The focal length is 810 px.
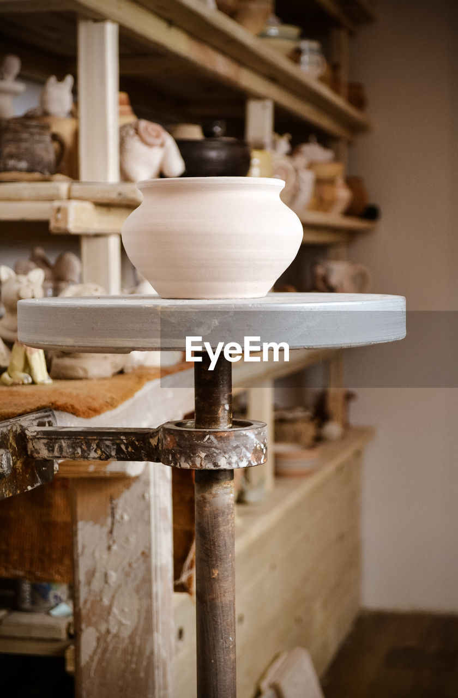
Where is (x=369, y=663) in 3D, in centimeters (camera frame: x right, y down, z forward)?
(50, 112, 289)

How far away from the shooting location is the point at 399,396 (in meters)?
3.40

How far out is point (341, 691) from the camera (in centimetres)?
269

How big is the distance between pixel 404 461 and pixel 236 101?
64.5 inches

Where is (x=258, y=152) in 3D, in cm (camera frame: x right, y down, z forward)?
(8, -50, 207)

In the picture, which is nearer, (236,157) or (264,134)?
(236,157)

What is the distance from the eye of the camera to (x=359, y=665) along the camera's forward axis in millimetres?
2873

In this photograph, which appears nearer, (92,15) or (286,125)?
(92,15)

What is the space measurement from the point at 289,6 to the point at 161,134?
74.1 inches

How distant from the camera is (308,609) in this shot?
2.63 meters

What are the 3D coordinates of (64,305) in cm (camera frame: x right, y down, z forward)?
(-15, -4, 72)

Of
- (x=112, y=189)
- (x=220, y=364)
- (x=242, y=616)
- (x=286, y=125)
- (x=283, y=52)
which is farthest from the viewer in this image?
(x=286, y=125)

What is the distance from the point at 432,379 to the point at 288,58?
142cm

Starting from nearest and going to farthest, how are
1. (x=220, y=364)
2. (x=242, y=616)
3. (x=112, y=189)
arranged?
(x=220, y=364) < (x=112, y=189) < (x=242, y=616)

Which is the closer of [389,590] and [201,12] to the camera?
[201,12]

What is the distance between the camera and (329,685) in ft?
8.97

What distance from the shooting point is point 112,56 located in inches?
54.1

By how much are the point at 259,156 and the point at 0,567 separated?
124cm

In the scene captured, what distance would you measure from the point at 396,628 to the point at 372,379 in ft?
3.28

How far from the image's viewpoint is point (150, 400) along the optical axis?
1.26 meters

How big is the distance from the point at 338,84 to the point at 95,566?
2361 millimetres

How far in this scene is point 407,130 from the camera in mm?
3322

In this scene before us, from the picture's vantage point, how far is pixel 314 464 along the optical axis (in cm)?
268
